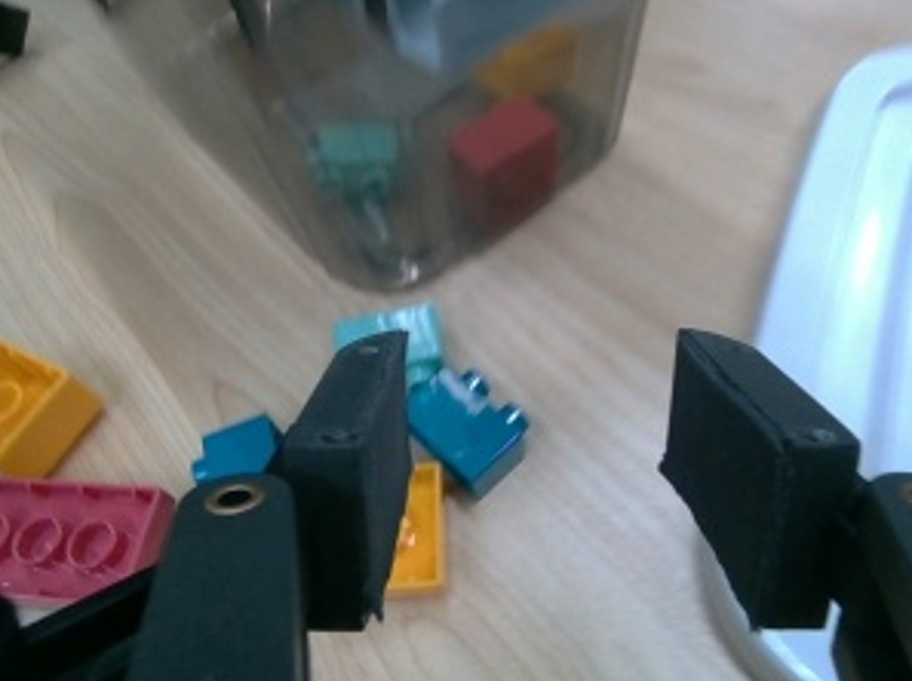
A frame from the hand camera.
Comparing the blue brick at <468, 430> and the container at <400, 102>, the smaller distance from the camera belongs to the container.
